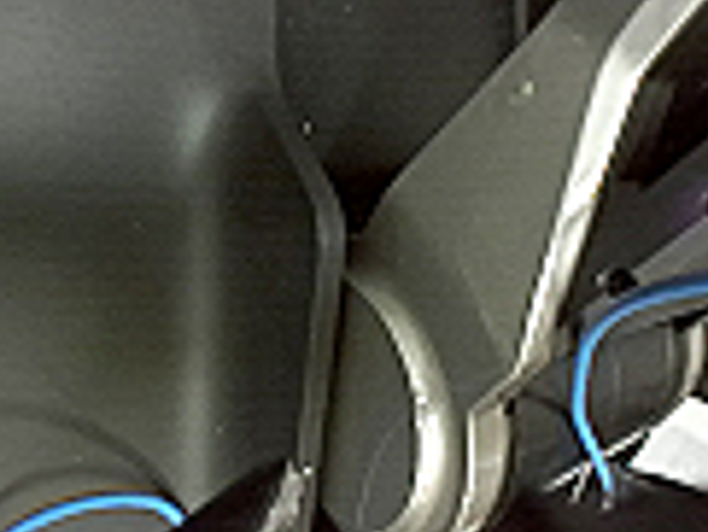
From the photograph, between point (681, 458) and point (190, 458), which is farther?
point (681, 458)

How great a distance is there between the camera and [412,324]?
0.168 metres

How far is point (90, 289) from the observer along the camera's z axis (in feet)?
0.568

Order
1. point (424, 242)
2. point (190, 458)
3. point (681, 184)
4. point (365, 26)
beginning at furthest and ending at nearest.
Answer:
point (365, 26), point (190, 458), point (424, 242), point (681, 184)

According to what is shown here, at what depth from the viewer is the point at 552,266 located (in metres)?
0.141

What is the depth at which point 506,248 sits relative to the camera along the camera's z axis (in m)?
0.148

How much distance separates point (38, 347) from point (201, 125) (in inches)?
3.59

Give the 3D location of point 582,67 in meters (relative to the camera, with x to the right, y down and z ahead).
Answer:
(0.060, -0.052, 0.140)

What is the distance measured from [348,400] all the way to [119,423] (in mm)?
82

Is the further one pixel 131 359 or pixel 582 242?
pixel 131 359

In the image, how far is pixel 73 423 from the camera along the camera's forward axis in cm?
17.6

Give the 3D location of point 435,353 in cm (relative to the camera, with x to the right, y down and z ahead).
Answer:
(2.6, 2.7, 16.3)

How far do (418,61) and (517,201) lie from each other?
15.5 cm

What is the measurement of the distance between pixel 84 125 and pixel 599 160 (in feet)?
0.498

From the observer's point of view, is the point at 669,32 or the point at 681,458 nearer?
the point at 669,32

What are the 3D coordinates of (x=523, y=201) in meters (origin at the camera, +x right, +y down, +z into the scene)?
(0.047, -0.018, 0.146)

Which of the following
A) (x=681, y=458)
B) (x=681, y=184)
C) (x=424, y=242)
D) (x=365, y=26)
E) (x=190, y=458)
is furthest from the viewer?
(x=681, y=458)

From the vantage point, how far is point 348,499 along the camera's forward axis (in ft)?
0.645

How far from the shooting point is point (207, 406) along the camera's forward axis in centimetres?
20.0

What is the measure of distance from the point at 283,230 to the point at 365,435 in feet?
0.256

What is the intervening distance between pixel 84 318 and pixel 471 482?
0.445ft

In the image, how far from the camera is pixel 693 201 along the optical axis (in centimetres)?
12.7

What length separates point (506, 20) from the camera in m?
0.310
